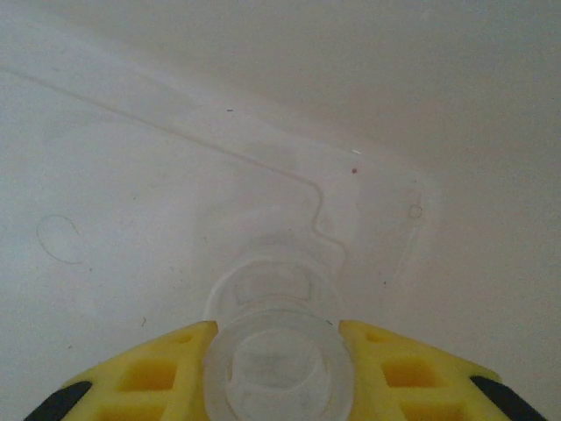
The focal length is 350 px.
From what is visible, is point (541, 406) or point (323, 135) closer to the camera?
point (323, 135)

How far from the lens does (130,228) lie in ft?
0.479

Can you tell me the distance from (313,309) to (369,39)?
4.72 inches

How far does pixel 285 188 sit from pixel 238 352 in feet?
0.285

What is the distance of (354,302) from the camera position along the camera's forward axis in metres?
0.158

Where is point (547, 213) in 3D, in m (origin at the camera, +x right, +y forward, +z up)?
(0.128, 0.160, -0.001)

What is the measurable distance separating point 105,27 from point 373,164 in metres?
0.125

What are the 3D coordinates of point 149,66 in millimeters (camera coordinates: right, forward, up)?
(-52, 141, 60)

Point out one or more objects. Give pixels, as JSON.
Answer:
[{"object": "small clear flask", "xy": [279, 386]}]

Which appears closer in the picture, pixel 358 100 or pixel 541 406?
pixel 358 100

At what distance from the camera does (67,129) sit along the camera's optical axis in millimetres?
140

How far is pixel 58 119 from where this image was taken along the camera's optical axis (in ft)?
0.458

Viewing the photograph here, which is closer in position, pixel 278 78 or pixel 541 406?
pixel 278 78

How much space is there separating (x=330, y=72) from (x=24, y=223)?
0.144 m

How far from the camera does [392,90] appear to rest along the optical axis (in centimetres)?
14.9

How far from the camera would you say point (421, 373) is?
0.065 metres

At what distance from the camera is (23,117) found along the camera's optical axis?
13.8 centimetres

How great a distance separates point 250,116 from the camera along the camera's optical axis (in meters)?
0.146
